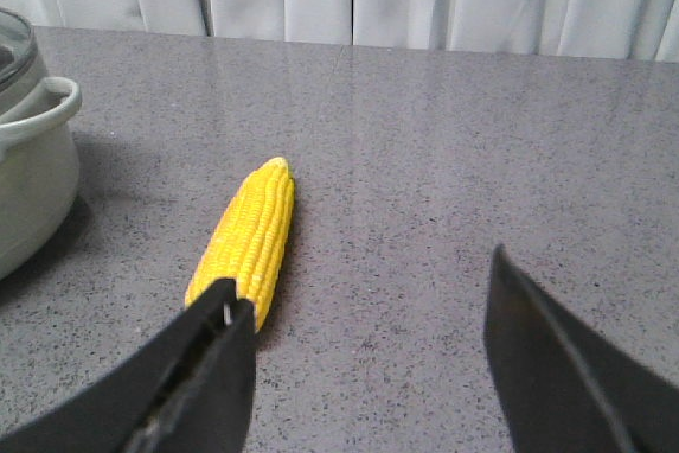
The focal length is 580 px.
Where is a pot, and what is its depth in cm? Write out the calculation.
Pixel: (29, 155)
Edge pixels: (30, 27), (30, 255)
Apparent size = 255 − 27 = 228 px
Real size ≈ 15.8 cm
Distance = focal length × real size ÷ apparent size = 580 × 15.8 ÷ 228 = 40.2 cm
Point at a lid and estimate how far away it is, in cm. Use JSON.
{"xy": [7, 40], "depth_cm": 43.3}
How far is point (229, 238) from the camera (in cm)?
37.7
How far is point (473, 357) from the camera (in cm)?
36.0
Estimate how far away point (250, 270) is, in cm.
35.7
